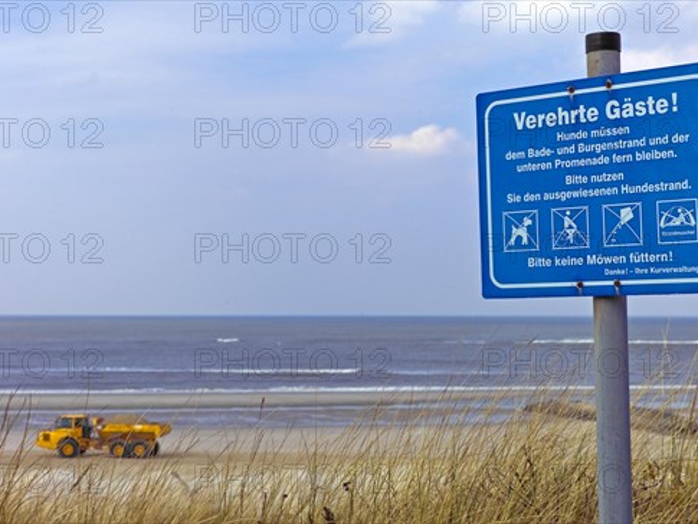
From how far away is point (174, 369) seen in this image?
48086 millimetres

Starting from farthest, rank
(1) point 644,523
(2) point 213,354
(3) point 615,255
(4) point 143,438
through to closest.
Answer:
(2) point 213,354, (4) point 143,438, (1) point 644,523, (3) point 615,255

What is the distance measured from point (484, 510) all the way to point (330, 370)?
40.9 meters

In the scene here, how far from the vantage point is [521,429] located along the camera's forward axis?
5.31m

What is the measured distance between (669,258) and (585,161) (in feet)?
1.37

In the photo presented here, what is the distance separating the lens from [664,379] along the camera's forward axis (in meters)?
5.99

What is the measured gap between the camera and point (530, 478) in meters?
4.85

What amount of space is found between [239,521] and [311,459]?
0.67 meters

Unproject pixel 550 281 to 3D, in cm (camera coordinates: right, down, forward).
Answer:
(67, 6, 346)

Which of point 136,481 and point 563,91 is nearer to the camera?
point 563,91

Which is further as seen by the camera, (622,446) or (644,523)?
(644,523)

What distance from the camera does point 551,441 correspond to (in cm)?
515

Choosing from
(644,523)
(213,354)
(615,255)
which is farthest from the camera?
(213,354)

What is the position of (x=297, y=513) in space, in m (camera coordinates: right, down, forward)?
(-0.23, 1.14, 4.71)

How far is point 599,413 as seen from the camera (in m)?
3.47

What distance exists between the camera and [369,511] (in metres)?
4.67

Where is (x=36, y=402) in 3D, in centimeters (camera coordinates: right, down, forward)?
(-809, 364, 2691)

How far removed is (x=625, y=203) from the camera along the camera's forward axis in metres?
3.31

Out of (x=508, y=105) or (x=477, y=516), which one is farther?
(x=477, y=516)

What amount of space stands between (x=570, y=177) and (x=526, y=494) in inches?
74.3

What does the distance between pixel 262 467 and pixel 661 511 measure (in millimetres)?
1875

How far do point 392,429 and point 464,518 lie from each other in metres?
1.78

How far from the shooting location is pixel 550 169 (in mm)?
3454
